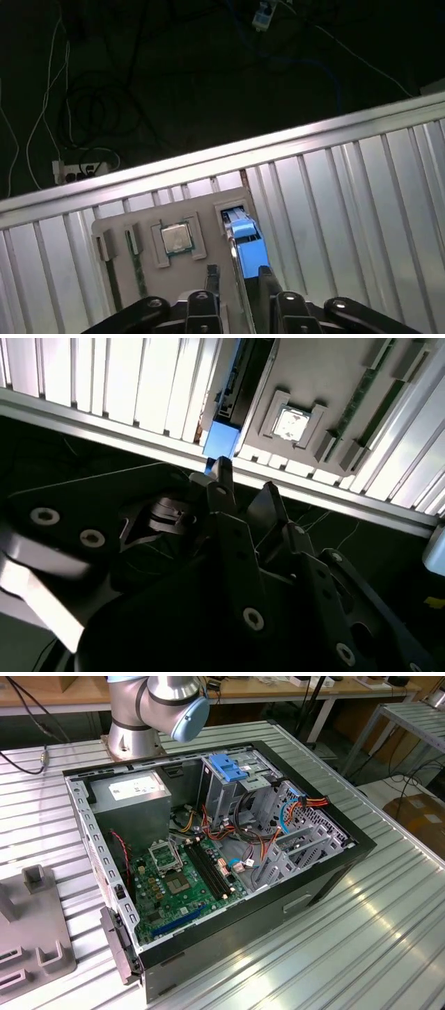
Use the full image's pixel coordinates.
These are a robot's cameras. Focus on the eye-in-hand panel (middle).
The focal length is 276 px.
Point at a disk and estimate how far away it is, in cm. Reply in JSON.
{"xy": [221, 442], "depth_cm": 19.0}
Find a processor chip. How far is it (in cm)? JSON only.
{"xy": [289, 421], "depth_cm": 31.5}
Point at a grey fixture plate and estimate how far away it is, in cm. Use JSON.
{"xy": [326, 374], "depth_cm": 29.6}
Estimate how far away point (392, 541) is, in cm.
144.7
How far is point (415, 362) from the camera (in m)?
0.266
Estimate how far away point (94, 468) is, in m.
1.312
